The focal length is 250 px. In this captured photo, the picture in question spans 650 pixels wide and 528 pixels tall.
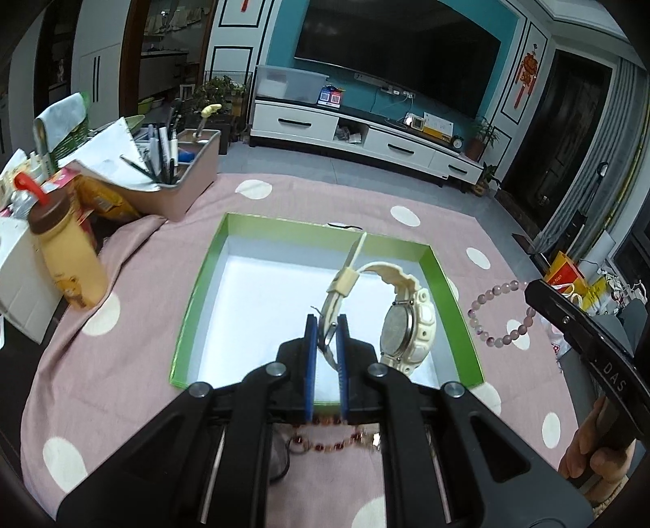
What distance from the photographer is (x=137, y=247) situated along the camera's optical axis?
0.283 metres

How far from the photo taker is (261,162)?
1.530 metres

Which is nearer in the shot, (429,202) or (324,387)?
(324,387)

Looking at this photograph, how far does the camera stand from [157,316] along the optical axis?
233 millimetres

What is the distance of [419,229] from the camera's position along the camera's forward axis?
504 millimetres

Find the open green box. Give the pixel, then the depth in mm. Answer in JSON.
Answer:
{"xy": [187, 325], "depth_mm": 174}

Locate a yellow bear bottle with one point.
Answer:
(68, 260)

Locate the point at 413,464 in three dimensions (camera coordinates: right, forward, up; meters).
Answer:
(0.020, 0.039, -0.047)

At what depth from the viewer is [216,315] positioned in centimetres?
25.7

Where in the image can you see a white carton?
(16,276)

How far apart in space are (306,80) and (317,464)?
183.3 cm

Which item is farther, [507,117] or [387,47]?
[507,117]

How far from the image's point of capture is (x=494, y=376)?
274 mm

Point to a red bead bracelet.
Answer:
[333,437]

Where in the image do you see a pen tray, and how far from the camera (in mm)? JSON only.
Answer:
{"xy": [171, 178], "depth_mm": 322}

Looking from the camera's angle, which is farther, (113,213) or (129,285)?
(113,213)

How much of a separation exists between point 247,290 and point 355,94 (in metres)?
1.998

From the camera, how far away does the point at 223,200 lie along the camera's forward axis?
1.353 feet

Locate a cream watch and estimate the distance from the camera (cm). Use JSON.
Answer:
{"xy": [408, 329], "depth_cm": 11.3}

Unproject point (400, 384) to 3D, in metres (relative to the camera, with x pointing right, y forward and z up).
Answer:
(0.024, 0.070, -0.040)

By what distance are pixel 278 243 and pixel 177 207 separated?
7.10 inches

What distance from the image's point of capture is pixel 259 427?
0.168 feet

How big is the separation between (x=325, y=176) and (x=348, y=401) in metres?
1.606
